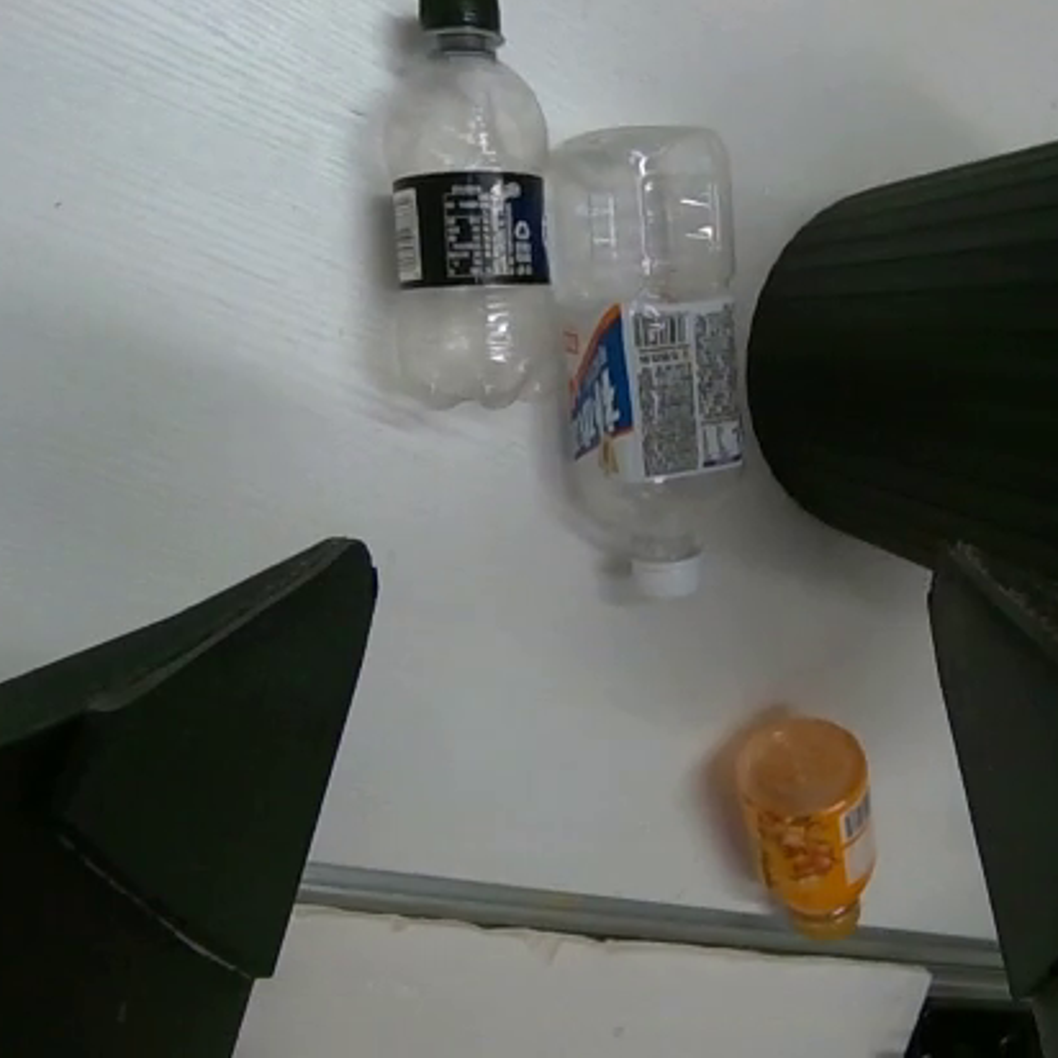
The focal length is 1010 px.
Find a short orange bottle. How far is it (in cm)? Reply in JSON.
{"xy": [799, 769], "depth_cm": 48.8}
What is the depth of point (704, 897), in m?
0.53
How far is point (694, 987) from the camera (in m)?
0.52
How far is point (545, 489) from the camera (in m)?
0.45
